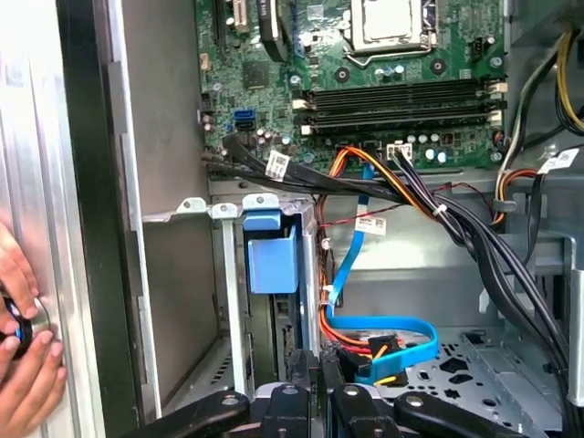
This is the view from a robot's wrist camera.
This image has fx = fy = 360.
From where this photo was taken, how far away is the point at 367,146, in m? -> 0.273 m.
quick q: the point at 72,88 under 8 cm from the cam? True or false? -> False.
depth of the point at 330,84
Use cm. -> 29.4 cm.
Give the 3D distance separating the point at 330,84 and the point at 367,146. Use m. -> 0.064 m.
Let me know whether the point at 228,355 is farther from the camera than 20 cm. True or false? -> True.
